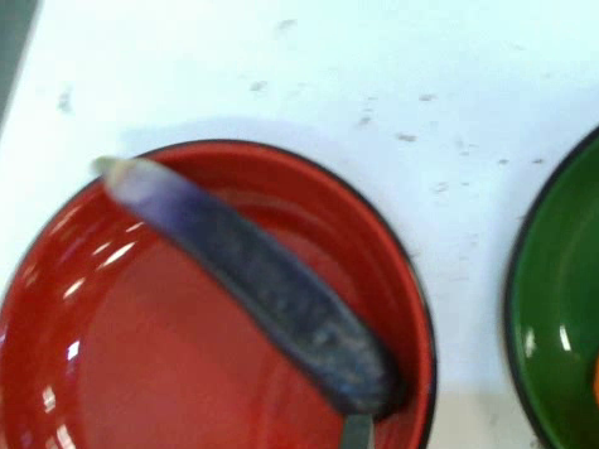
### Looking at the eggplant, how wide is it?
around 3.5 cm

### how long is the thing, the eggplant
around 18.2 cm

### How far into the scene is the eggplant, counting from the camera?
around 36.2 cm

